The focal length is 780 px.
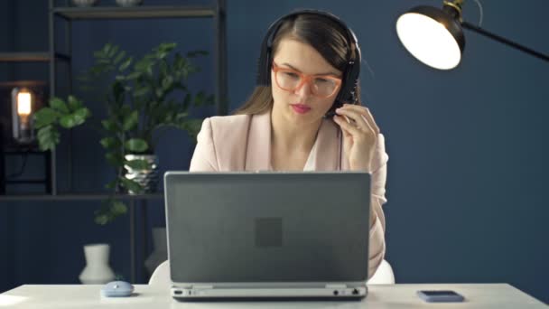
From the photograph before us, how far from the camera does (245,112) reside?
90.4 inches

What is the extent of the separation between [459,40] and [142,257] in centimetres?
201

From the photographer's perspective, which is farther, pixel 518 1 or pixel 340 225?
pixel 518 1

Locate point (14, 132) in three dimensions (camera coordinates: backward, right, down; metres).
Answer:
(-3.33, -1.11, -0.09)

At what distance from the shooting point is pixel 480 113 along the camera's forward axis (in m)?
3.60

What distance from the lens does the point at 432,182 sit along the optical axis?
3.62 m

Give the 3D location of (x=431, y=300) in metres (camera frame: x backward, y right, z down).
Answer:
(-1.56, 0.31, 0.29)

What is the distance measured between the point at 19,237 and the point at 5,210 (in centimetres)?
15

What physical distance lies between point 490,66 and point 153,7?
5.09 feet

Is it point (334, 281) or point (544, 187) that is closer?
point (334, 281)

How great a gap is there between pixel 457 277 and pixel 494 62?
3.30 feet

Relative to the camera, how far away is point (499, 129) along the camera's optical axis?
3598 mm

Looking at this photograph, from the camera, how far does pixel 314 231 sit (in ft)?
4.73

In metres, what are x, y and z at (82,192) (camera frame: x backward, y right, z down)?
(-3.36, -0.83, 0.17)

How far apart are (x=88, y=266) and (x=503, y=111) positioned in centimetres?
198

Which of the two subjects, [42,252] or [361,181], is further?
[42,252]

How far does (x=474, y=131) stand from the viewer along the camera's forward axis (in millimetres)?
3600

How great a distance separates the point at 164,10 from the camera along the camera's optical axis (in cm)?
329

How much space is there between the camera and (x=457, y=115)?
3.60m

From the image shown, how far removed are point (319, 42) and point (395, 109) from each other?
1.65 meters

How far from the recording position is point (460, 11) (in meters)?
2.15
